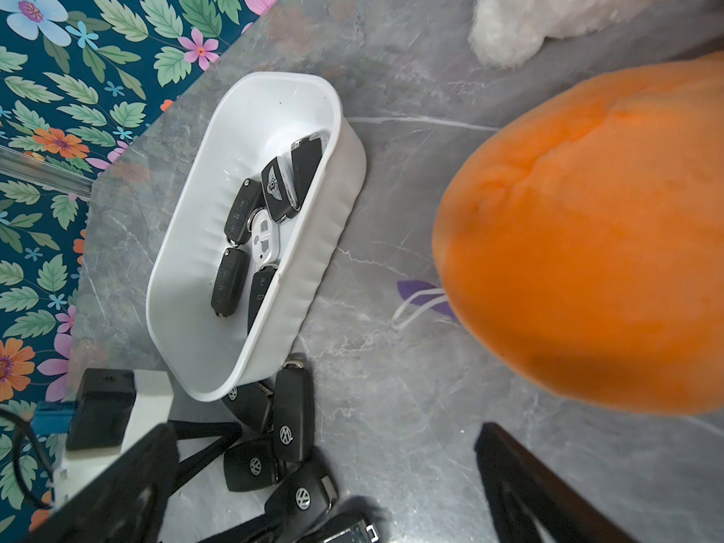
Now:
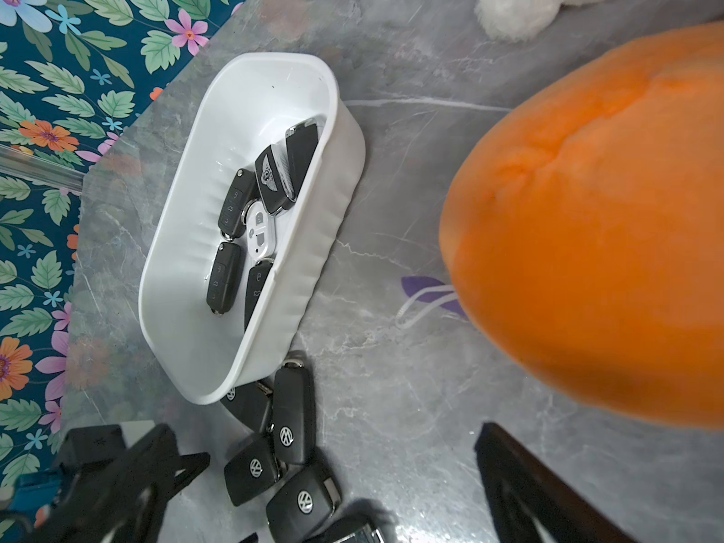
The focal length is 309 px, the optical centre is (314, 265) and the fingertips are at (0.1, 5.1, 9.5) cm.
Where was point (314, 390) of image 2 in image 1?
[313, 391]
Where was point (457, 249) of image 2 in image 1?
[447, 255]
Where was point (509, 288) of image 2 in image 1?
[490, 288]
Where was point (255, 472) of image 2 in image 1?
[254, 470]
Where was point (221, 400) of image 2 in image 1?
[223, 399]
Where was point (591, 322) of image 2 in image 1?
[560, 318]
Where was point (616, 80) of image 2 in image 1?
[580, 110]
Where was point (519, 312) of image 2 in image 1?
[499, 310]
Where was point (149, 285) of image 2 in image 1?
[156, 288]
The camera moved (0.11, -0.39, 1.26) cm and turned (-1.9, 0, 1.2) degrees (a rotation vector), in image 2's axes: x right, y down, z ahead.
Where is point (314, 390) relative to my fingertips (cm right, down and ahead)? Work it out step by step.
Same point in image 1: (313, 391)
Lens distortion: small
Without the rotation = (313, 391) rotated by (1.9, 0, -1.2) degrees = (316, 379)
Shift in y = 379 − 390 = -11 px
Pixels from centre = 379 − 265 = 114 px
Depth = (focal length × move down − pixels from centre × move ahead) ÷ shift = (309 × (-0.39) − 114 × 1.26) ÷ (-11) = (-120.51 − 143.64) ÷ (-11) = -264.15 ÷ (-11) = 24.0 cm
Right of the camera ≈ 0.0 cm
Down from the camera ≈ 9.1 cm
Offset = (right, down, depth) − fingertips = (0.0, 9.1, 24.0) − (0.1, 5.1, 9.5) = (-0.1, 4.0, 14.5) cm
Between the fingers? no
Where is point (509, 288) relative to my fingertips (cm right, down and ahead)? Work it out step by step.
Same point in image 1: (490, 288)
Lens distortion: small
Without the rotation = (490, 288) rotated by (1.9, 0, -1.2) degrees = (490, 274)
Shift in x = 490 − 509 = -19 px
Pixels from centre = 490 − 314 = 176 px
Depth = (focal length × move right − pixels from centre × move ahead) ÷ shift = (309 × 0.11 − 176 × 1.26) ÷ (-19) = (33.99 − 221.76) ÷ (-19) = -187.77 ÷ (-19) = 9.9 cm
Right of the camera = (x − centre x) × depth ÷ focal length = (509 − 314) × 9.9 ÷ 309 = 6.2 cm
Down from the camera = (y − centre y) × depth ÷ focal length = (288 − 265) × 9.9 ÷ 309 = 0.7 cm
Offset = (right, down, depth) − fingertips = (6.2, 0.7, 9.9) − (0.1, 5.1, 9.5) = (6.1, -4.4, 0.4) cm
Between the fingers? no
